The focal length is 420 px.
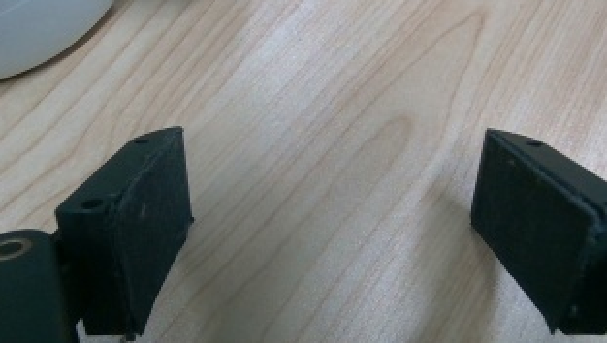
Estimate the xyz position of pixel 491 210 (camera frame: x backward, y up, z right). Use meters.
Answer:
(-0.086, -0.008, 0.039)

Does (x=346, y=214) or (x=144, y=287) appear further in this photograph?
(x=346, y=214)

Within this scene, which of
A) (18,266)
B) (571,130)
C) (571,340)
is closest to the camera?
(18,266)

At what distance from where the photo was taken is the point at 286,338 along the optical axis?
9.2 cm

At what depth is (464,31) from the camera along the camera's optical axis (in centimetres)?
13.0

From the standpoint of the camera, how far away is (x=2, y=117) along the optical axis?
4.50 inches

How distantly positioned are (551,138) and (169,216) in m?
0.10

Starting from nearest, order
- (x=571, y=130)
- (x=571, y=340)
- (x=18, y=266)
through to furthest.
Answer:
(x=18, y=266) < (x=571, y=340) < (x=571, y=130)

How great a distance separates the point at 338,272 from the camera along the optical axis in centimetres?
9.8

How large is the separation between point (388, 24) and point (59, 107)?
0.327ft

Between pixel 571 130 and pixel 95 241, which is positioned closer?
pixel 95 241

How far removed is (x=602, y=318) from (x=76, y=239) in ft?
0.27

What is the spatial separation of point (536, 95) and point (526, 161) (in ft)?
0.19

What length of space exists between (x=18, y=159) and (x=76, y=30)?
4.0cm

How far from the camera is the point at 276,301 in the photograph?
0.10 m

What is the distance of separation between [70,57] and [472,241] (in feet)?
0.40

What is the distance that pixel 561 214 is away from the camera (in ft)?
0.21

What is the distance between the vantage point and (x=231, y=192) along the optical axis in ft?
0.35

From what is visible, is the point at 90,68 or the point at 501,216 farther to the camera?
the point at 90,68

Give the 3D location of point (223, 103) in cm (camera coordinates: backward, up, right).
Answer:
(-11.7, 1.9, -2.2)

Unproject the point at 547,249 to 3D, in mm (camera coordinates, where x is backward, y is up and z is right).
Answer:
(-67, -12, 39)

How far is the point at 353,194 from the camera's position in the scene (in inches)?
4.20

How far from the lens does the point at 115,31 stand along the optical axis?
0.13 m
